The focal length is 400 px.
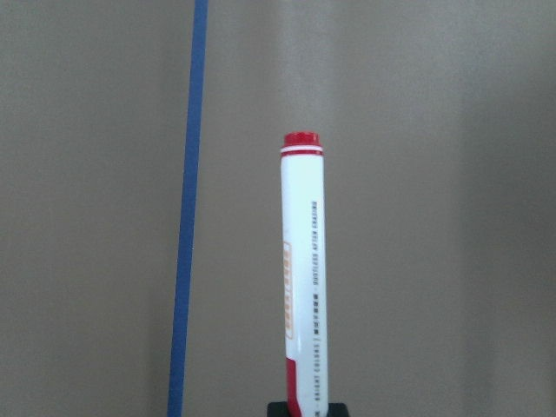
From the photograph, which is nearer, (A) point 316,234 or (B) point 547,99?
(A) point 316,234

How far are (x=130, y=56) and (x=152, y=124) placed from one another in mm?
53

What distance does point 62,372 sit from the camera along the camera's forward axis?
0.908 feet

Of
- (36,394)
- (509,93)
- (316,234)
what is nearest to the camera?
(316,234)

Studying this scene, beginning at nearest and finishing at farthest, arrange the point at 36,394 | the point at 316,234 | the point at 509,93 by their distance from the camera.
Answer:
the point at 316,234 → the point at 36,394 → the point at 509,93

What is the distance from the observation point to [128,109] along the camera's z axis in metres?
0.29

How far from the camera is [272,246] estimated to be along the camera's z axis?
0.29m

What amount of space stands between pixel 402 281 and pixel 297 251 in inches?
7.53

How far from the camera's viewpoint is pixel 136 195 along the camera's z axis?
286 millimetres

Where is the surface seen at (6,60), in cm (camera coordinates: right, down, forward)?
(-19.6, -10.8, 28.9)

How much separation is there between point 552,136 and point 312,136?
0.26m

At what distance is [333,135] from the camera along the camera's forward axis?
0.29 m

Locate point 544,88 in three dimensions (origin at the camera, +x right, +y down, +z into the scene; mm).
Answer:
(199, -91, 300)

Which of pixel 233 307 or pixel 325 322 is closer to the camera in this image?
pixel 325 322

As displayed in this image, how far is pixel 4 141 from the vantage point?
0.936ft

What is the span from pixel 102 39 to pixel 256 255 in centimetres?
19.2

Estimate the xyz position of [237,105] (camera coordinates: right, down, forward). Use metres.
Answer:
(-0.029, -0.076, 0.293)

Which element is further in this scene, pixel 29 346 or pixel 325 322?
pixel 29 346

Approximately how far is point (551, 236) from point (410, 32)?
18.2 centimetres

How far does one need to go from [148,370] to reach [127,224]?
0.10 metres

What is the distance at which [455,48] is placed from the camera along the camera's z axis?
300 millimetres

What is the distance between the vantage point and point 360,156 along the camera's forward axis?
0.29 meters

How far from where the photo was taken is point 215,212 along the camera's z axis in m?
0.29
